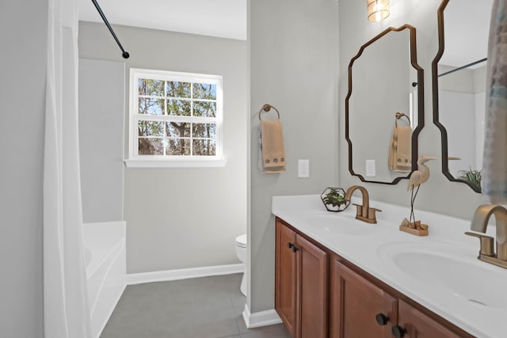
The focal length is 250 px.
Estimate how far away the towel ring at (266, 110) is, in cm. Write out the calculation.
Edge pixels: (258, 115), (280, 115)
Real size ≈ 16.1 cm
Size in pixels = 280 − 258 = 22 px
Distance from the camera = focal length × real size / size in pixels = 250 × 16.1 / 22 = 183.0 cm
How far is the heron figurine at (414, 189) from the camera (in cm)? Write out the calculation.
Edge pixels: (430, 156), (409, 221)
Real size ≈ 33.5 cm
Size in pixels = √((430 − 409)² + (221 − 156)²) = 68 px
Distance from the camera = focal length × real size / size in pixels = 250 × 33.5 / 68 = 123.2 cm
